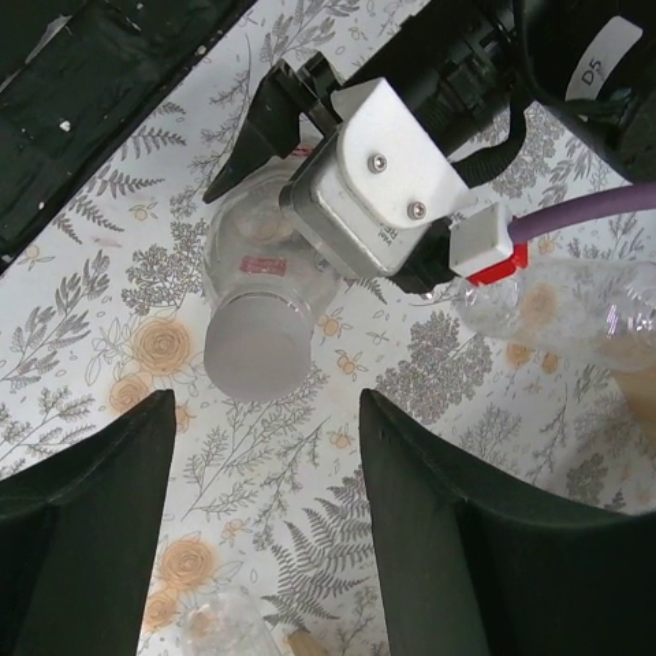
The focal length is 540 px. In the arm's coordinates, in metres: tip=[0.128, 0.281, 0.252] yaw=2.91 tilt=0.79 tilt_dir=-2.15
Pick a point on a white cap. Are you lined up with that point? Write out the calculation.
White cap: at (257, 347)
Going straight down, the gripper lands at: (251, 390)
Error right in the picture ≈ 0.000 m
Error up in the picture ≈ 0.013 m
Picture right, in the arm's axes = (cos(yaw), sin(yaw)) = (cos(2.91), sin(2.91)) = (-0.973, 0.230)
Picture up, in the arm's axes = (-sin(yaw), cos(yaw)) = (-0.230, -0.973)
Move = error right * picture right + error up * picture up = 0.000 * (-0.973, 0.230) + 0.013 * (-0.230, -0.973) = (-0.003, -0.013) m
New position = tip + move = (0.128, 0.281) + (-0.003, -0.013) = (0.125, 0.268) m
Length of the move = sqrt((-0.003)^2 + (-0.013)^2) = 0.013 m
Lined up (within 0.02 m)? 0.013 < 0.02, so yes
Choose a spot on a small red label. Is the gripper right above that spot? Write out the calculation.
Small red label: at (250, 265)
Going straight down, the gripper lands at: (251, 390)
Error right in the picture ≈ 0.006 m
Error up in the picture ≈ 0.036 m
Picture right, in the arm's axes = (cos(yaw), sin(yaw)) = (cos(2.91), sin(2.91)) = (-0.973, 0.230)
Picture up, in the arm's axes = (-sin(yaw), cos(yaw)) = (-0.230, -0.973)
Move = error right * picture right + error up * picture up = 0.006 * (-0.973, 0.230) + 0.036 * (-0.230, -0.973) = (-0.014, -0.034) m
New position = tip + move = (0.128, 0.281) + (-0.014, -0.034) = (0.114, 0.247) m
Length of the move = sqrt((-0.014)^2 + (-0.034)^2) = 0.037 m
Lined up (within 0.02 m)? 0.037 >= 0.02, so no
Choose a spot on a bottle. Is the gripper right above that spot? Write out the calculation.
Bottle: at (612, 315)
Going straight down, the gripper lands at: (251, 390)
Error right in the picture ≈ 0.245 m
Error up in the picture ≈ 0.006 m
Picture right, in the arm's axes = (cos(yaw), sin(yaw)) = (cos(2.91), sin(2.91)) = (-0.973, 0.230)
Picture up, in the arm's axes = (-sin(yaw), cos(yaw)) = (-0.230, -0.973)
Move = error right * picture right + error up * picture up = 0.245 * (-0.973, 0.230) + 0.006 * (-0.230, -0.973) = (-0.240, 0.051) m
New position = tip + move = (0.128, 0.281) + (-0.240, 0.051) = (-0.112, 0.332) m
Length of the move = sqrt((-0.240)^2 + 0.051^2) = 0.245 m
Lined up (within 0.02 m)? 0.245 >= 0.02, so no
